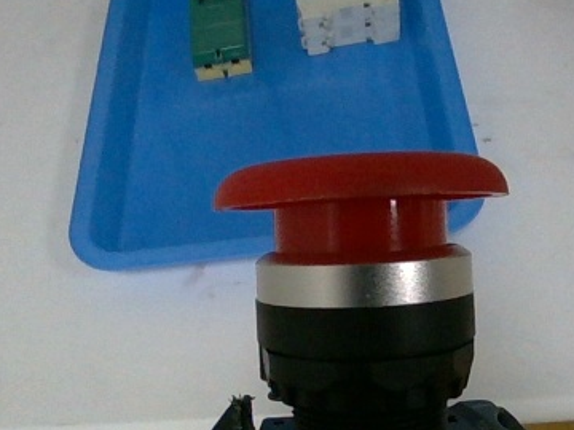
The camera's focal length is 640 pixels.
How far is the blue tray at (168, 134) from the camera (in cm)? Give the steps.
Physical size ≈ 26.7 cm
Edges: (89, 118), (453, 63)
Apparent size = √((453 − 89)² + (118 − 63)²) = 368 px
Depth = focal length × physical size ÷ apparent size = 640 × 26.7 ÷ 368 = 46.4 cm
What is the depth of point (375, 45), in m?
0.508
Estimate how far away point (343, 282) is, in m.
0.076
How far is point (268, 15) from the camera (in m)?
0.544
